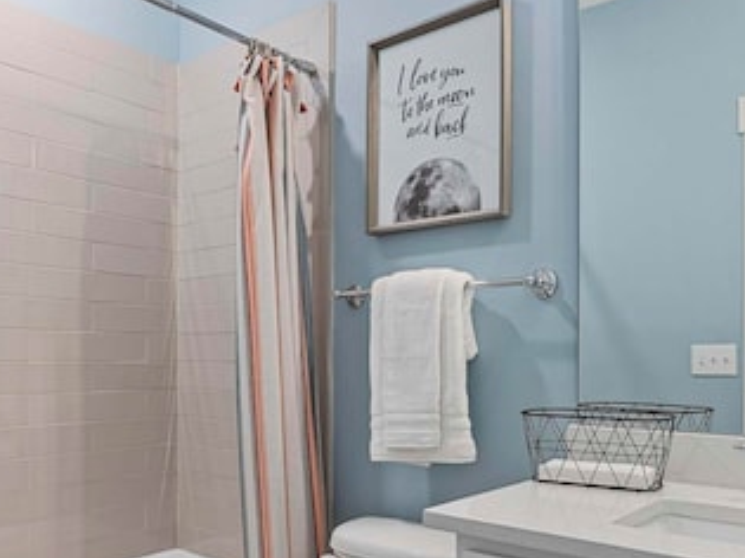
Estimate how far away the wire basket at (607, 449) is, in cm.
145.2
